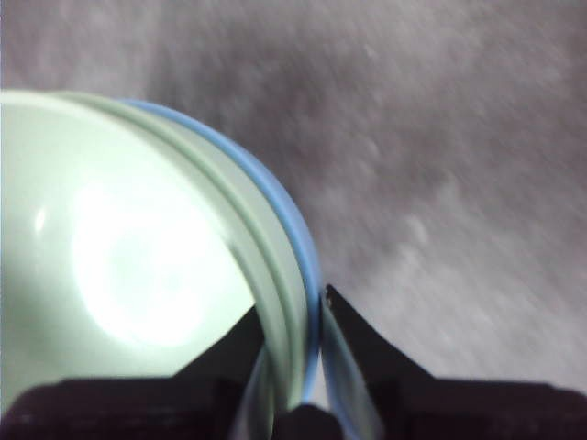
* **depth at the top green bowl located at [119, 258] (centimetres):** 15.7
* **depth at the point at [432, 241] (centimetres):** 16.3
* **depth at the point at [513, 238] (centimetres):** 15.5
* **depth at the point at [433, 191] (centimetres):** 16.1
* **depth at the point at [403, 310] (centimetres):** 16.9
* **depth at the point at [219, 214] (centimetres):** 9.2
* **farther one between the point at [28, 155] and the point at [435, 159]:** point at [435, 159]
* **range the point at [28, 155] to the top green bowl located at [119, 258] (centimetres):** 4.6
